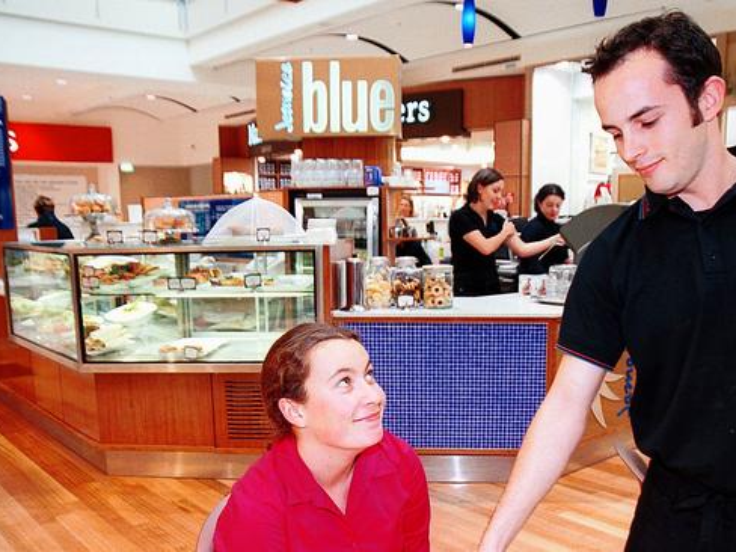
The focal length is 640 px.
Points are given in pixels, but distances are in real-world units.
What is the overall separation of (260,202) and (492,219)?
1508 mm

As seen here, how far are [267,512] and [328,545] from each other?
166 millimetres

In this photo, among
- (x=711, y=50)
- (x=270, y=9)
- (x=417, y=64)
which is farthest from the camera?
(x=417, y=64)

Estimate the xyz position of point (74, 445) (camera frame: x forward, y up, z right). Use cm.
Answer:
(426, -110, -190)

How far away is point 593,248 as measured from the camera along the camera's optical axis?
1.28 m

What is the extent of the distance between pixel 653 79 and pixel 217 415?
10.4 ft

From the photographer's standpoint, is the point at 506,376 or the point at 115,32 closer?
the point at 506,376

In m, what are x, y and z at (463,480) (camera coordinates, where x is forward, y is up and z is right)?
(3.62, -1.17, 0.55)

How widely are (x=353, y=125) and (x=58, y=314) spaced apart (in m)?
2.52

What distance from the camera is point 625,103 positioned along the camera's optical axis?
108 centimetres

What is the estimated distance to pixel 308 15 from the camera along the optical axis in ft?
25.3

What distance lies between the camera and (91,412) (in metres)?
3.92

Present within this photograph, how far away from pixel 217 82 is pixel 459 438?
315 inches

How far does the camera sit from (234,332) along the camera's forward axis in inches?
151

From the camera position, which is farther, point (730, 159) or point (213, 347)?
point (213, 347)

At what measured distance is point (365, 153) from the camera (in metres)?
5.49

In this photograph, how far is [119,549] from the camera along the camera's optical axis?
303 cm

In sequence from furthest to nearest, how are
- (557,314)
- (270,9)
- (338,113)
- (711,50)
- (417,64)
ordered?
(417,64) → (270,9) → (338,113) → (557,314) → (711,50)

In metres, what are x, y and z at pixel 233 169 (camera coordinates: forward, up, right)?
(14.32, 2.36, -2.98)

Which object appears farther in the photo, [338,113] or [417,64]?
[417,64]

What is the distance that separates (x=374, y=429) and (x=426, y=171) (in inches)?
473

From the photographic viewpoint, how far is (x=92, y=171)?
16.1 m

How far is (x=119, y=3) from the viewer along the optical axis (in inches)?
339
